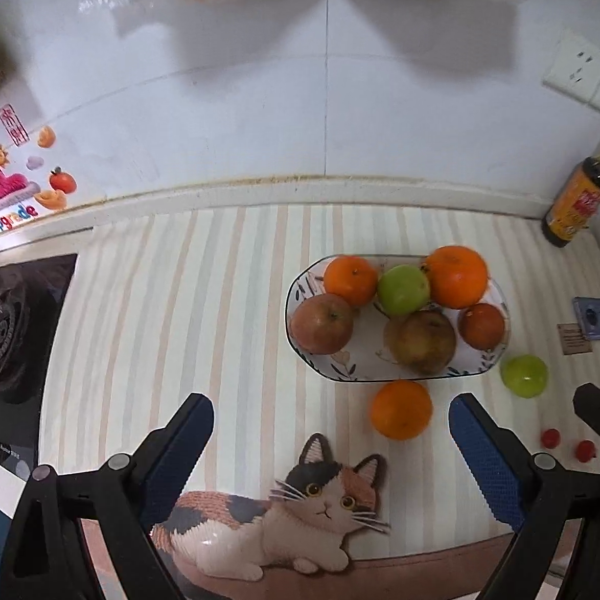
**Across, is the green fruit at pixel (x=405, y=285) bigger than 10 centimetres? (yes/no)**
No

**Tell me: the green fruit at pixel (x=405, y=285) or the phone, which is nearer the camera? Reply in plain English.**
The green fruit is closer to the camera.

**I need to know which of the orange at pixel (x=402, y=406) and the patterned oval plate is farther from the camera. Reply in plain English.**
The farther one is the patterned oval plate.

